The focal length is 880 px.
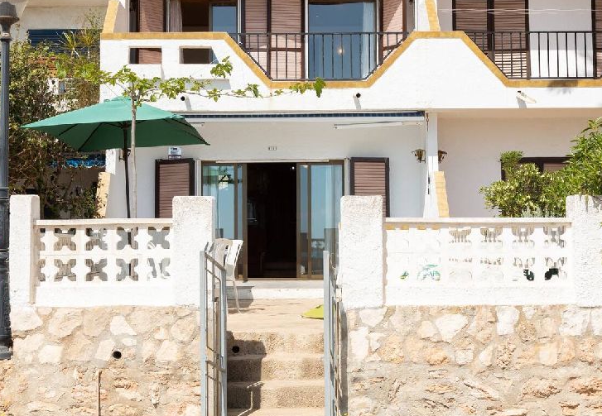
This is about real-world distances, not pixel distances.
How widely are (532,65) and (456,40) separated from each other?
256 centimetres

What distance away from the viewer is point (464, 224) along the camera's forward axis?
8800 millimetres

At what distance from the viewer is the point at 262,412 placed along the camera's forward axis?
874 centimetres

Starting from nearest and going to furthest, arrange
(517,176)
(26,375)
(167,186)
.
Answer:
(26,375)
(517,176)
(167,186)

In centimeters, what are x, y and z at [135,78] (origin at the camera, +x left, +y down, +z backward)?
(227, -178, -1184)

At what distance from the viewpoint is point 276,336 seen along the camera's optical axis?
9.47 metres

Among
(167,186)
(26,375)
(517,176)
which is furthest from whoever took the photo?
(167,186)

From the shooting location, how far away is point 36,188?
14.5 m

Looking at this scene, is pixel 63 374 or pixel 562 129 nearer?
pixel 63 374

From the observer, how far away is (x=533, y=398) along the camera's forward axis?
8.79 metres

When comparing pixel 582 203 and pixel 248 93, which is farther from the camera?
pixel 248 93

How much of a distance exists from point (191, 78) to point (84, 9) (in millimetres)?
5407

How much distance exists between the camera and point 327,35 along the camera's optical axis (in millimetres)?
16287

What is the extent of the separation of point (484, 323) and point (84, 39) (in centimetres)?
1114

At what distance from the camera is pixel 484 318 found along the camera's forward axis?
8.77m

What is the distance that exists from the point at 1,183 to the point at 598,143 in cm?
610

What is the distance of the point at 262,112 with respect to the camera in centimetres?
1529

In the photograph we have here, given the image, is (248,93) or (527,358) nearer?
(527,358)

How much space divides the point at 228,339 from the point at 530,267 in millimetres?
3239

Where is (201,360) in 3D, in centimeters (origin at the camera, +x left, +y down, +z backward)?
(91, 139, -807)

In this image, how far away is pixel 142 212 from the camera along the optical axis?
1589 cm

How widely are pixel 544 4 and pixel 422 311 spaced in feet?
34.5

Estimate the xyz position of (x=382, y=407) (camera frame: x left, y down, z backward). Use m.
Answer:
(-0.80, 1.95, -8.70)
